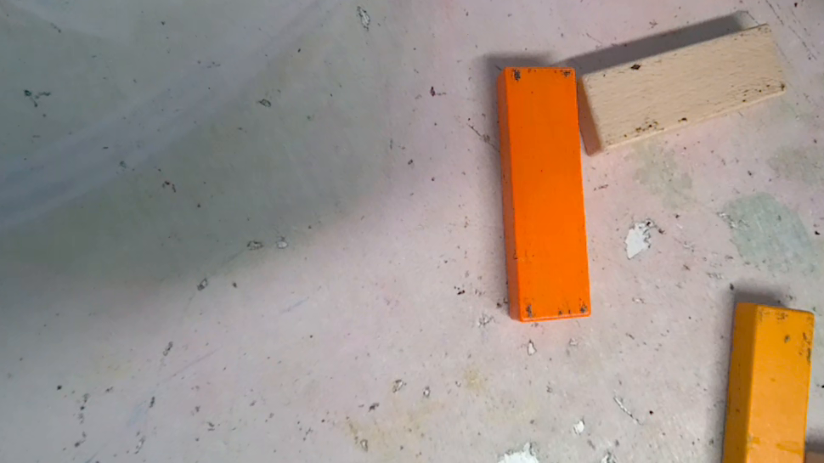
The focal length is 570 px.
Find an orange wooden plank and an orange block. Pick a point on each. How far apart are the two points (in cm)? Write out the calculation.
Orange wooden plank: pixel (773, 335), depth ≈ 23.0 cm
Orange block: pixel (540, 147), depth ≈ 21.2 cm
Gap across the image ≈ 11.8 cm
Depth gap = 23.0 − 21.2 = 1.8 cm
Straight-line distance = √(gap across the image² + depth gap²) = √(11.8² + 1.8²) = 11.9 cm
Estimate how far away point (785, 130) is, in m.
0.252
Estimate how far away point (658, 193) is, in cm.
23.7
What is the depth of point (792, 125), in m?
0.253
